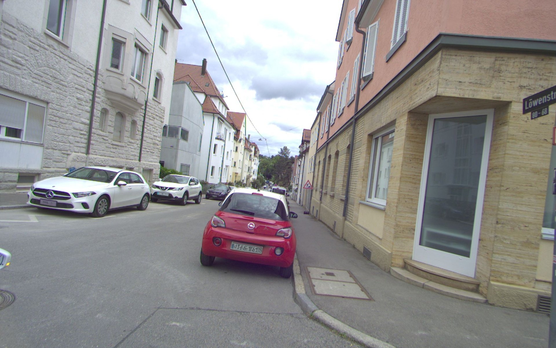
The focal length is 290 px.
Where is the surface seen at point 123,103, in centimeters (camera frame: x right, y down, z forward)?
(-799, -383, 1464)

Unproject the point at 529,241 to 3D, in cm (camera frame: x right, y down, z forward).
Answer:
(392, 90, 448)

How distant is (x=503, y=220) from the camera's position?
4525 millimetres

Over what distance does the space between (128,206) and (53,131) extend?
4.63 metres

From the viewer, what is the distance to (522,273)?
449cm

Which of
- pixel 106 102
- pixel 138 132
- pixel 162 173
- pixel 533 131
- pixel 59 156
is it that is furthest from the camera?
pixel 162 173

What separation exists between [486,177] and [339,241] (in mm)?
5238

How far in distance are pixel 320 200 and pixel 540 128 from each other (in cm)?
1310

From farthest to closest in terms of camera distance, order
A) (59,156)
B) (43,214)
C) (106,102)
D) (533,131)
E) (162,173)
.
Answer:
(162,173)
(106,102)
(59,156)
(43,214)
(533,131)

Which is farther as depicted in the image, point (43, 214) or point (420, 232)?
point (43, 214)

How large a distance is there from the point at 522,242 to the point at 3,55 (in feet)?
45.4

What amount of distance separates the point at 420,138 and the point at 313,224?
9304 mm

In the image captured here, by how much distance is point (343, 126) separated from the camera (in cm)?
1310

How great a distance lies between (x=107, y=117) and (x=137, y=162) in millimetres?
3590

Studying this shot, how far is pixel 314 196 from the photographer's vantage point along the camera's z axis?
22.4 meters

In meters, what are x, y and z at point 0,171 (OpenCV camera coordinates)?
(-8.84, -0.33, 9.07)

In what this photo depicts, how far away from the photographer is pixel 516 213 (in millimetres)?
4513

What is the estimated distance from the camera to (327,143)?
1737 centimetres

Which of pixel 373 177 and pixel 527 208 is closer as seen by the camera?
pixel 527 208

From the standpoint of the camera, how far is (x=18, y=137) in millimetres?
10120

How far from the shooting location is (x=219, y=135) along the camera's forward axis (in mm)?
43802

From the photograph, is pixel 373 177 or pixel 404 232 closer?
pixel 404 232

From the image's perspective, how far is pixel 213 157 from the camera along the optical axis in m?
41.4
